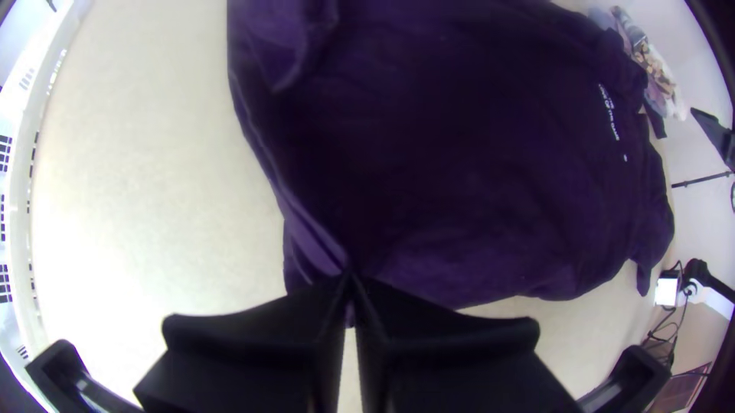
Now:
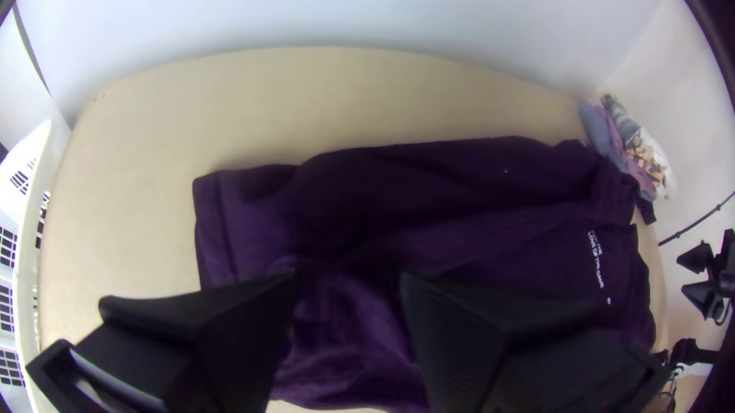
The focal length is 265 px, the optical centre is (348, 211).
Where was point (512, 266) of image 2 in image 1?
[526, 55]
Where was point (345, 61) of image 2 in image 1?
out of view
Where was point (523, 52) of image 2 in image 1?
out of view
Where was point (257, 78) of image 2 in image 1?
out of view
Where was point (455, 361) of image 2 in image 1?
on the gripper
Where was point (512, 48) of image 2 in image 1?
out of view
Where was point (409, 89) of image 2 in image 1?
out of view
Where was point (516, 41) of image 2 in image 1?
out of view
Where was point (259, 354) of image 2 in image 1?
on the gripper
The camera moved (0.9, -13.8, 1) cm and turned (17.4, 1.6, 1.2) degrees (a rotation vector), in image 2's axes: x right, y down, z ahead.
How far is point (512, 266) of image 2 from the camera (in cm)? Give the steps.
In image 1: (526, 55)
Lens distortion: too large to triangulate
Estimated depth ≈ 20.2 cm
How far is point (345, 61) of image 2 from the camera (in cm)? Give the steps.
In image 1: out of view, so can't triangulate
Estimated depth ≈ 29.1 cm
